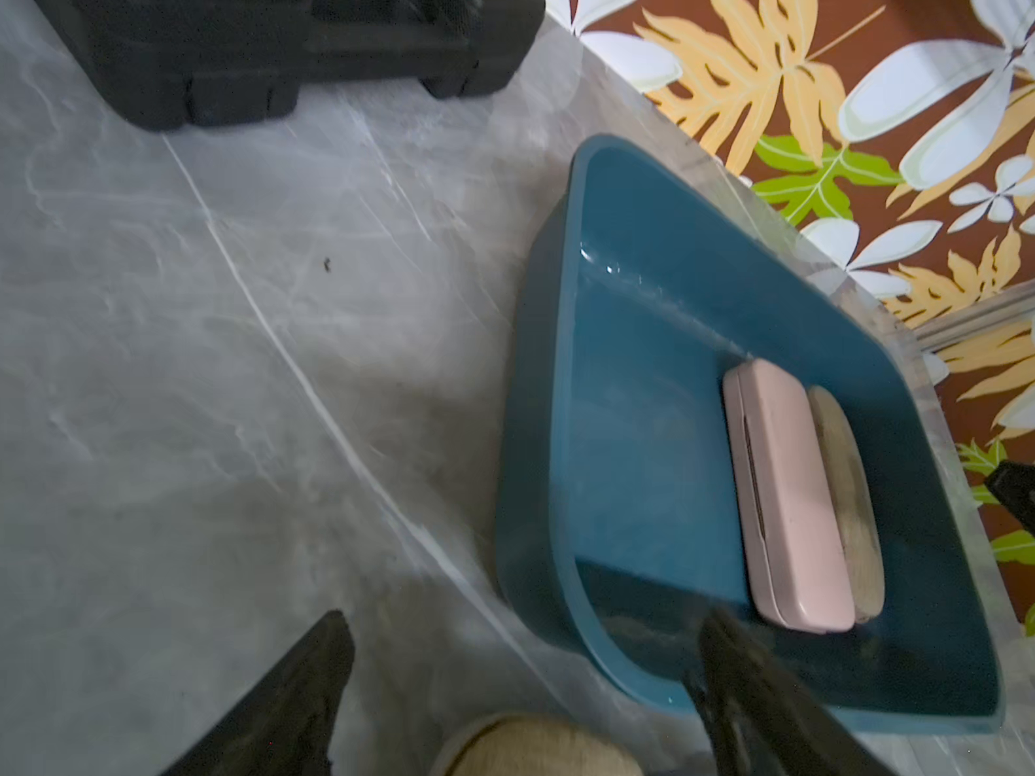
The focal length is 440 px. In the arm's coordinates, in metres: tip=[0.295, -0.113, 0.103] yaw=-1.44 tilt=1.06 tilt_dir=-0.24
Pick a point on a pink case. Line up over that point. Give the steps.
Pink case: at (795, 560)
Going straight down, the gripper lands at: (390, 636)
Gap right in the image ≈ 0.224 m
Gap up in the image ≈ 0.036 m
Image right, in the arm's axes = (cos(yaw), sin(yaw)) = (cos(-1.44), sin(-1.44)) = (0.130, -0.991)
Image up, in the arm's axes = (-sin(yaw), cos(yaw)) = (0.991, 0.130)
Move = gap right × image right + gap up × image up = 0.224 × (0.130, -0.991) + 0.036 × (0.991, 0.130) = (0.065, -0.217) m
New position = tip + move = (0.295, -0.113) + (0.065, -0.217) = (0.360, -0.330) m
Length of the move = √(0.065² + (-0.217)²) = 0.227 m
Lined up before moving (within 0.02 m)? 0.227 ≥ 0.02, so no
